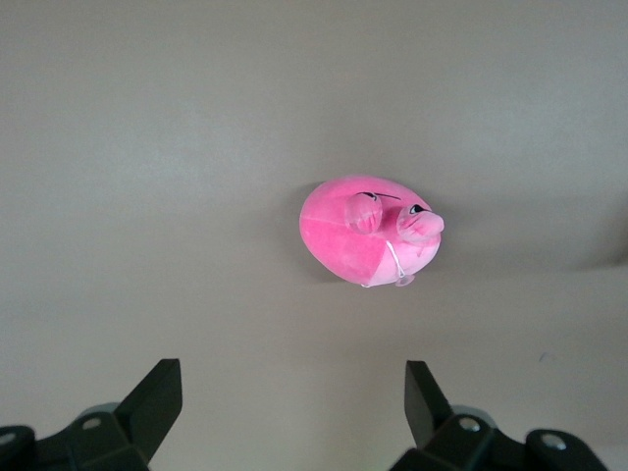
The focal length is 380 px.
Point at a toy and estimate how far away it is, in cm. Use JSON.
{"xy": [367, 226], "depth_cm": 40.7}
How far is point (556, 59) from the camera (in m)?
0.560
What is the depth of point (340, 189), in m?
0.480
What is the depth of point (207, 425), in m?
0.654
